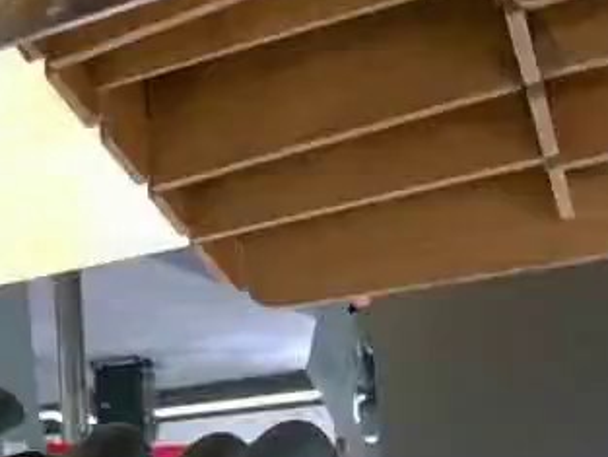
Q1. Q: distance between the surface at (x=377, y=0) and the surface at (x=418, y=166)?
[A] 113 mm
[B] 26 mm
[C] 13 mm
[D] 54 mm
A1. [D]

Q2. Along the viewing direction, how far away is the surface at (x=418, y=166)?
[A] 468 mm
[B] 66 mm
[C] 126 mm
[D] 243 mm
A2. [D]

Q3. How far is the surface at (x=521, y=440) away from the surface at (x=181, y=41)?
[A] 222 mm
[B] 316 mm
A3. [A]

